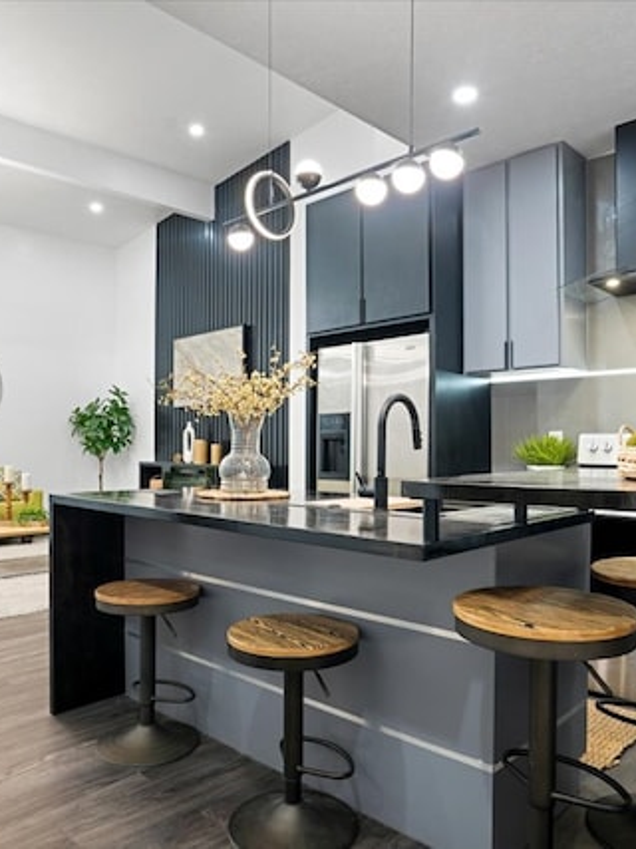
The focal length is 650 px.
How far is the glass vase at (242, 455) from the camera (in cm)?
262.3
